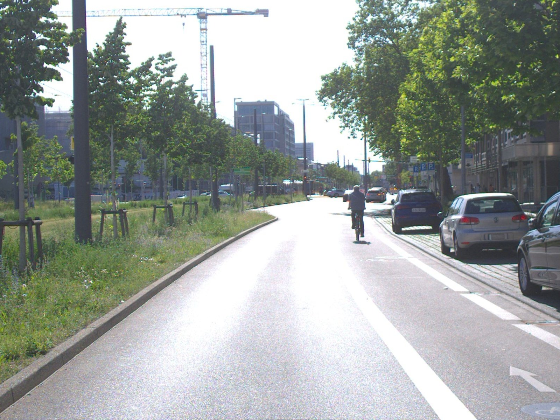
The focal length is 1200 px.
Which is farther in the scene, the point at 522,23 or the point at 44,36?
the point at 522,23

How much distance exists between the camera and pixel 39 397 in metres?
9.00

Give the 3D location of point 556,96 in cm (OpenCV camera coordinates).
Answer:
(646, -263, 2803)

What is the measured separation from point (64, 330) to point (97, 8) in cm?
1350

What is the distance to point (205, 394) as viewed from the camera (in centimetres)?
928

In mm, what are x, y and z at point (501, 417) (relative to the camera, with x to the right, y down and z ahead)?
(1562, 1455, 8475)

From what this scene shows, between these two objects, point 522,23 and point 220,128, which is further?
point 220,128

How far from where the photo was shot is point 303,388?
967cm

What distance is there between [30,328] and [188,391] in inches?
125

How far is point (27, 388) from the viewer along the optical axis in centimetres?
883

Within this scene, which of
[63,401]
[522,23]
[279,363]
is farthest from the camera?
[522,23]

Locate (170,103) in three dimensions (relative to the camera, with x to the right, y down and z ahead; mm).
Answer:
(-3738, -3600, 40801)

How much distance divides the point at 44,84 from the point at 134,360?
30.8 feet

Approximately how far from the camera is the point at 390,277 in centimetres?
2246

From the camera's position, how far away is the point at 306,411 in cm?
863

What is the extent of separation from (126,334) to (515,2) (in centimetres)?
1836

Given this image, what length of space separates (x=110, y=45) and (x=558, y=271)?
16.7m

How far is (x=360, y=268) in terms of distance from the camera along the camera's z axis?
24581 millimetres

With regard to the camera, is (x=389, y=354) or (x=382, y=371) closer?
(x=382, y=371)

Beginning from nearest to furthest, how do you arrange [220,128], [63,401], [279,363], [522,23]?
[63,401] → [279,363] → [522,23] → [220,128]

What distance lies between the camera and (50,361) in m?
10.2

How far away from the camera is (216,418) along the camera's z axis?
27.4ft

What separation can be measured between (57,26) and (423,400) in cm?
1152
